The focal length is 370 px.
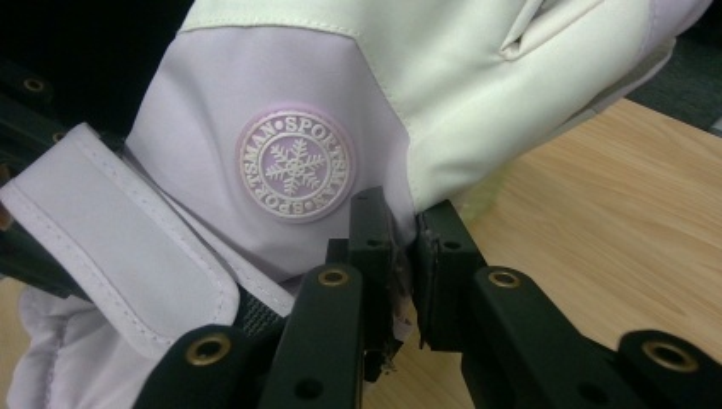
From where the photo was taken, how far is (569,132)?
1.199ft

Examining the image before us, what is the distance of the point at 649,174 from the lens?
1.072 feet

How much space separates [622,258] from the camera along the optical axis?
0.934 ft

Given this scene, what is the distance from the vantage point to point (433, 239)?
0.08 metres

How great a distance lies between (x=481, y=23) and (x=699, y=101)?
163.0 centimetres

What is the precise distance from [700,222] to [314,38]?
14.17 inches

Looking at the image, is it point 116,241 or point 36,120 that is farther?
point 36,120

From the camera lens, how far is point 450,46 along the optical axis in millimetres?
83

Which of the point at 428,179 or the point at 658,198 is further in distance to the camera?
the point at 658,198

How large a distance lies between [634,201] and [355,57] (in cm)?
33.1

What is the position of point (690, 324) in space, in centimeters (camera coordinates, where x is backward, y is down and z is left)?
(-25.2, 8.3, -22.7)

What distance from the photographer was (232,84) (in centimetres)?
8.2

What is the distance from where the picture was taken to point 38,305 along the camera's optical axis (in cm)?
14.1

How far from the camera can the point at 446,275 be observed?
0.08 m

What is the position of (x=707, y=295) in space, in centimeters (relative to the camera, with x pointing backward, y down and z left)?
(-26.2, 6.5, -24.7)

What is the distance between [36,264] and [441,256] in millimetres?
119

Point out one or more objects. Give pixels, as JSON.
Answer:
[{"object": "round snowflake badge", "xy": [293, 166]}]

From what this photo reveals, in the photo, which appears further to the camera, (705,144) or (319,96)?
(705,144)
